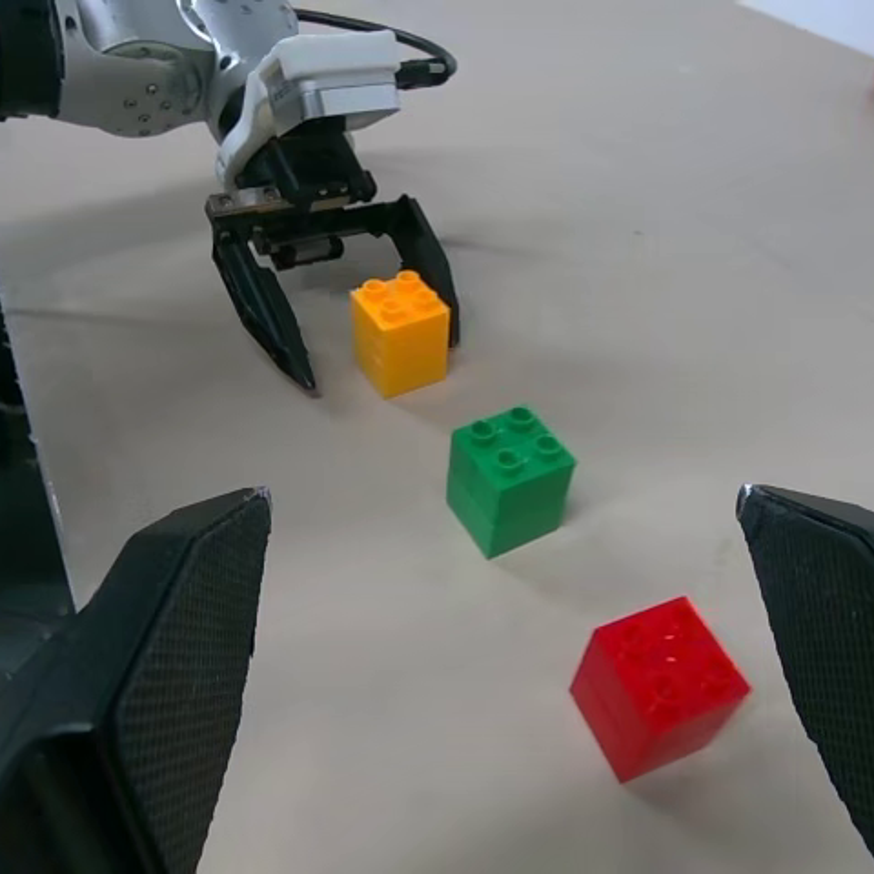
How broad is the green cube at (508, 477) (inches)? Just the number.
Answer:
1.8
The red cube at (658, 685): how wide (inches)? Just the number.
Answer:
1.6
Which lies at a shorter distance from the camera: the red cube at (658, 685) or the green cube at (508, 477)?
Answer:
red cube
